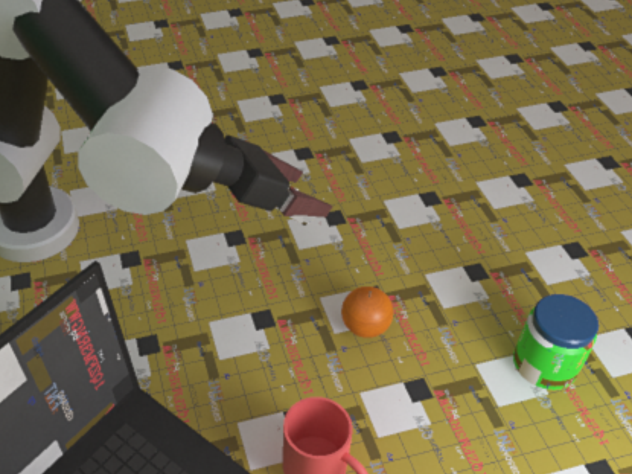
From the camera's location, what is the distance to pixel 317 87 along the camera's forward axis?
137.9 centimetres

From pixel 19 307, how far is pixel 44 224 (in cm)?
12.8

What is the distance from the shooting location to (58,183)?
1.17m

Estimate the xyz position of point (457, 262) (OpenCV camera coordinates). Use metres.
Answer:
(0.201, 0.037, 1.097)

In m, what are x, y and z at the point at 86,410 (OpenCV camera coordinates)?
(-0.263, 0.199, 0.841)

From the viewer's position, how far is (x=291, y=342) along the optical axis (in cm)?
98.6

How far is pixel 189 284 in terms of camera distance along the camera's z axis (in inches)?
41.11

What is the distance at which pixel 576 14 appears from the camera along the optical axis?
158.7 centimetres

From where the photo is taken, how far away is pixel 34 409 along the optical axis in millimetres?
767

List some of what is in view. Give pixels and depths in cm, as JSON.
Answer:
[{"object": "mug", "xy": [320, 436], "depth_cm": 88.8}, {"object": "jar", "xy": [556, 342], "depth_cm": 89.2}]

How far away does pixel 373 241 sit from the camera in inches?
44.03

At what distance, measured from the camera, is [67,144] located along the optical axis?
124.1cm

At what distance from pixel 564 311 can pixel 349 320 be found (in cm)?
25.5
